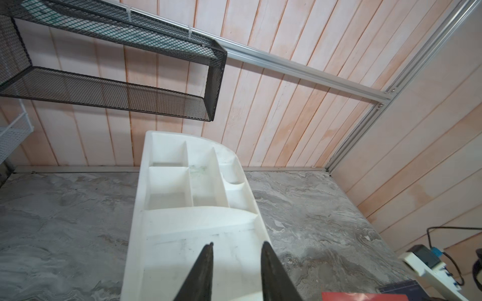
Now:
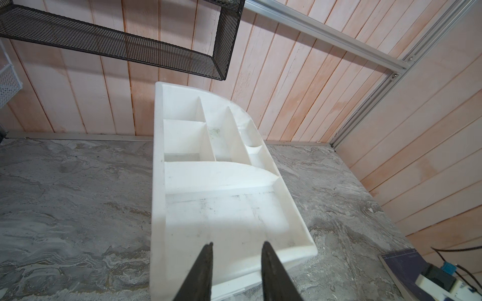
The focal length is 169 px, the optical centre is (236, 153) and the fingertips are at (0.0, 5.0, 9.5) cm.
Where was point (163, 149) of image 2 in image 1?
[145, 195]
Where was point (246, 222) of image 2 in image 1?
[223, 262]
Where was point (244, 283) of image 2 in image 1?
out of view
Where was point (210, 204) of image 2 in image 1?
[190, 244]
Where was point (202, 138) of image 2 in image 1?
[185, 181]
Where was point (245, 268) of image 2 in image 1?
out of view
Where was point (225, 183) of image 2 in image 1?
[204, 224]
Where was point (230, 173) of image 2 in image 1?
[207, 216]
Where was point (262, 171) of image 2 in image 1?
[240, 211]
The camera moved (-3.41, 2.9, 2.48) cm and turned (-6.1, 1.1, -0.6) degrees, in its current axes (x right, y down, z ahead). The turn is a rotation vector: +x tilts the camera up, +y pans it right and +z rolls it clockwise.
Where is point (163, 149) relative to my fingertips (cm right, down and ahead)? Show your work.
Same point in image 1: (145, 195)
Lens distortion: small, but non-square pixels can throw off triangulation
Estimated depth: about 16.6 cm
Right of the camera = (x - centre x) * depth / focal length = (163 - 236) * 16.6 / 169 = -7.2 cm
Down from the camera = (y - centre y) * depth / focal length = (149 - 153) * 16.6 / 169 = -0.4 cm
From the fingertips = (right, down, depth) - fingertips = (-7.2, -0.4, 16.6) - (0.0, 5.0, 9.5) = (-7.2, -5.4, 7.1) cm
Between the fingers? no
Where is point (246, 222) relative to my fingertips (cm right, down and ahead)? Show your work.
Same point in image 1: (223, 262)
Lens distortion: small
With the camera's turn undone = (223, 262) rotated by (6.1, -1.1, 0.6) degrees = (220, 238)
Parallax in x = 220 - 246 = -26 px
Pixels from centre = 220 - 236 = -16 px
Depth = (focal length * move right - pixels from centre * move ahead) / parallax = (169 * (-3.41) - (-16) * 2.48) / (-26) = (-576.29 - (-39.68)) / (-26) = -536.61 / (-26) = 20.6 cm
Right of the camera: about 1.2 cm
Down from the camera: about 7.8 cm
From the fingertips = (right, down, depth) - fingertips = (1.2, 7.8, 20.6) - (0.0, 5.0, 9.5) = (1.2, 2.8, 11.1) cm
Between the fingers? no
